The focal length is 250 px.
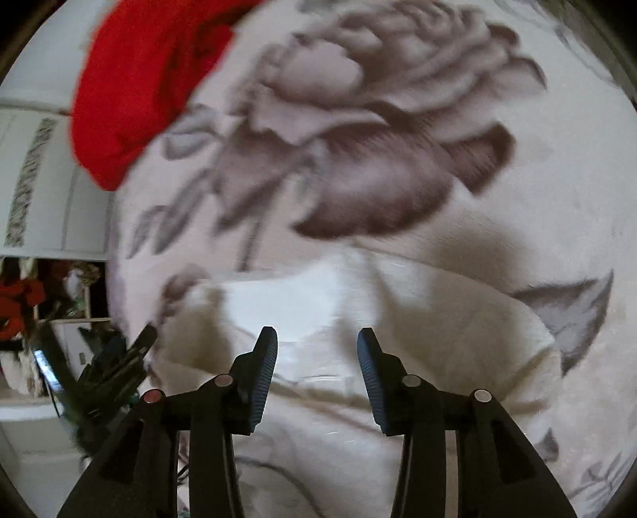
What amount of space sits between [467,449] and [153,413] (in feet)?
0.331

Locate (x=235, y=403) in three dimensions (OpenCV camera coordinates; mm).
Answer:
(-27, 44, 70)

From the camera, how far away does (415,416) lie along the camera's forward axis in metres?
0.060

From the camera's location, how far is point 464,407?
0.063 metres

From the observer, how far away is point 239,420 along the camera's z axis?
6.3 cm

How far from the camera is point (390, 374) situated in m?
0.083

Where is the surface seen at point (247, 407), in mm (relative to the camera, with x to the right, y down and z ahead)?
(-23, 45, 69)

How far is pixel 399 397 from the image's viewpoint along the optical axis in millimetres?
70

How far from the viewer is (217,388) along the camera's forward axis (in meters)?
0.074

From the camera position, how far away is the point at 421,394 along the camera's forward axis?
69 mm

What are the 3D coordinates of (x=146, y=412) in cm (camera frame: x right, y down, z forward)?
(-5.7, 4.8, 5.7)

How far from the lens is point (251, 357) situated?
0.097 metres

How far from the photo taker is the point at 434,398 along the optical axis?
0.216 feet
